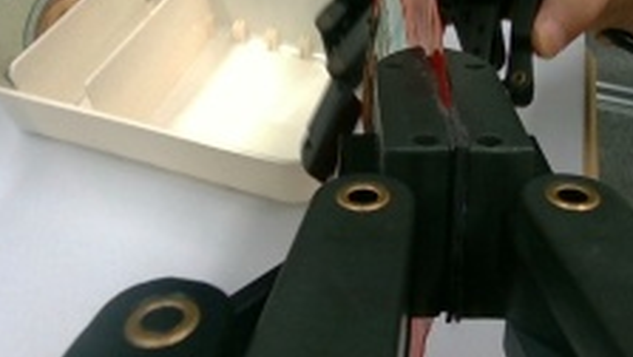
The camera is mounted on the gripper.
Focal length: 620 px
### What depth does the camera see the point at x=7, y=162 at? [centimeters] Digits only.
40.2

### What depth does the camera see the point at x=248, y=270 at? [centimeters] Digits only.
34.9

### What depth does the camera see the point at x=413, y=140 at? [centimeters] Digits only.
9.0

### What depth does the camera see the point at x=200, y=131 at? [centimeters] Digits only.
40.7

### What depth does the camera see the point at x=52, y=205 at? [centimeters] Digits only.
38.2

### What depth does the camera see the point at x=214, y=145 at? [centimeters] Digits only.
33.4

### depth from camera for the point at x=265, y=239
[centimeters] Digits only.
36.0

